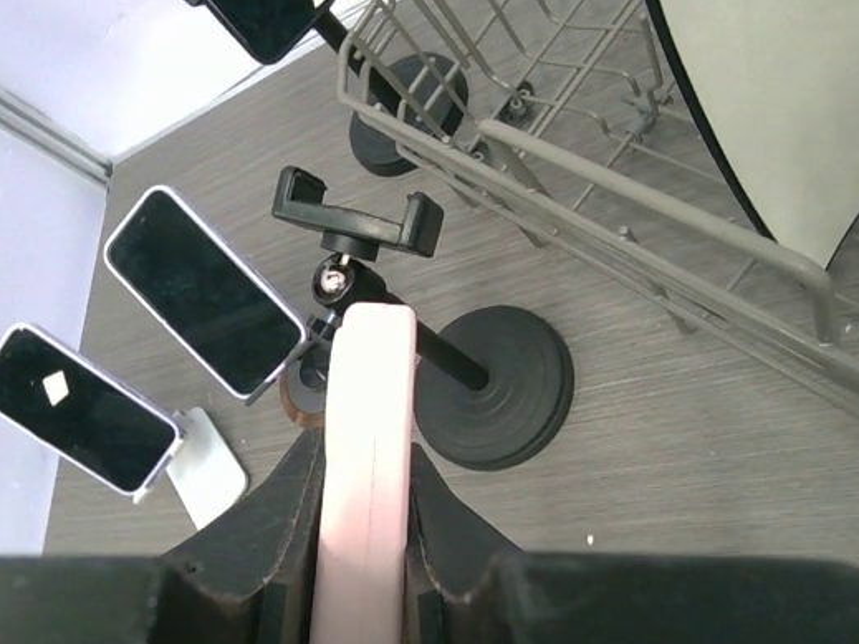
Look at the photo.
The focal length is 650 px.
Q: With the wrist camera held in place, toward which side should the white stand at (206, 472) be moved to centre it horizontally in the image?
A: right
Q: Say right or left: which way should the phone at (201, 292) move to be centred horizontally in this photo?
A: right
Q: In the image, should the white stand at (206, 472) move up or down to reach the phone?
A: up
